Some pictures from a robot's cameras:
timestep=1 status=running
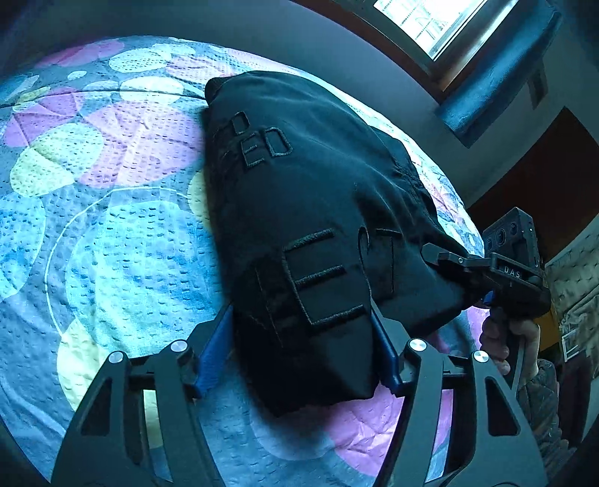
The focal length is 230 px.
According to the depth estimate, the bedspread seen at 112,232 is 11.8 cm from the camera.
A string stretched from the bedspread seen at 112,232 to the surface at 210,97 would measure 18.6 cm.
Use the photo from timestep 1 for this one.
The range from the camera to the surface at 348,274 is 10.0 cm.
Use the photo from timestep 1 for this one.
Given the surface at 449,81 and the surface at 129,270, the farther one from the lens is the surface at 449,81.
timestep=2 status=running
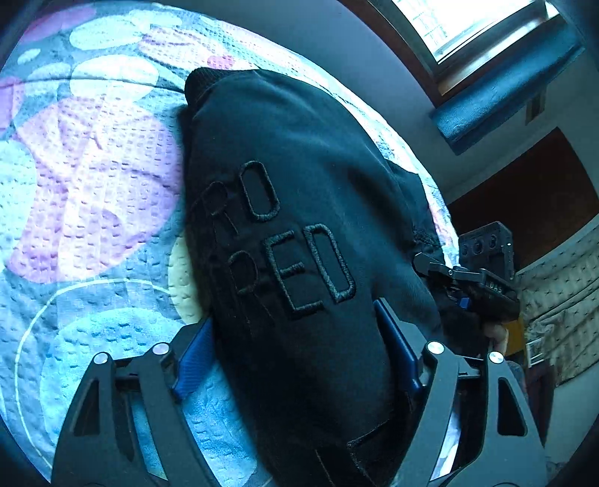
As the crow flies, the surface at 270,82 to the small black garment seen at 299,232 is 11.2 cm.
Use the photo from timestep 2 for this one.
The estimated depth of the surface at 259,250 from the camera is 9.1 cm.
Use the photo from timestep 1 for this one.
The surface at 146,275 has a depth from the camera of 11.9 cm.
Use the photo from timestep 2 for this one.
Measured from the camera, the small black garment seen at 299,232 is 9.3 cm away.
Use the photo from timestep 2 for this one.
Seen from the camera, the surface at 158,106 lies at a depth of 14.1 cm.
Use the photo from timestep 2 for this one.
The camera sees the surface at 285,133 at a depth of 11.1 cm.
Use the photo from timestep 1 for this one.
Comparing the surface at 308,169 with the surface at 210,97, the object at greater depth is the surface at 210,97.
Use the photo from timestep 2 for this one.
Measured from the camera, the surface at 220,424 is 8.3 cm away.
